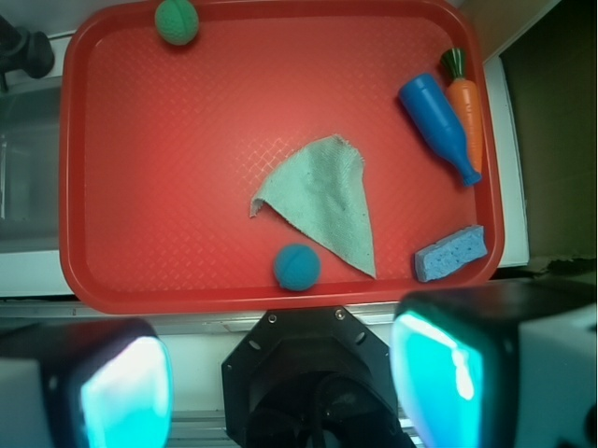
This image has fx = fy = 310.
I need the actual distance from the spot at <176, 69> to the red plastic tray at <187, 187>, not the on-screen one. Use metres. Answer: 0.117 metres
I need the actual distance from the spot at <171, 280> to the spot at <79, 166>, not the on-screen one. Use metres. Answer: 0.137 metres
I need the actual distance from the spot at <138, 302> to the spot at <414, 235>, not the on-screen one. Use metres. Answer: 0.255 metres
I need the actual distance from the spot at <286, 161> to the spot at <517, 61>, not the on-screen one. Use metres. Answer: 0.254 metres
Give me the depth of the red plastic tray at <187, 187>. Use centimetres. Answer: 28.2 centimetres
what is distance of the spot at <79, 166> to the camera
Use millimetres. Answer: 277 millimetres
